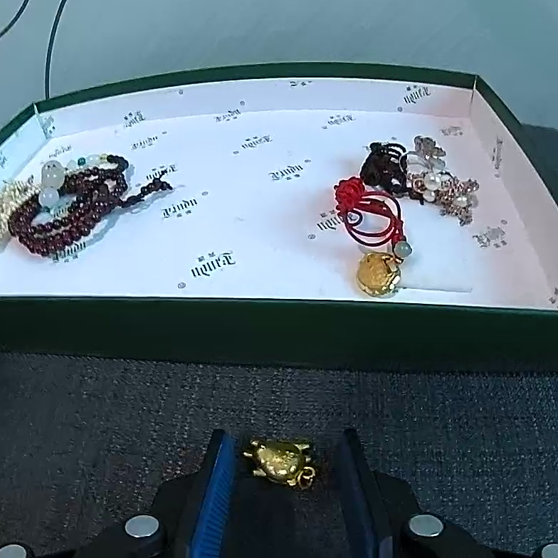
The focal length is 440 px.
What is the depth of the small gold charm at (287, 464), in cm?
12.7
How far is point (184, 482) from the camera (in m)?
0.093
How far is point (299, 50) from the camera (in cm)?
27.8
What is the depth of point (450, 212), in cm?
19.0
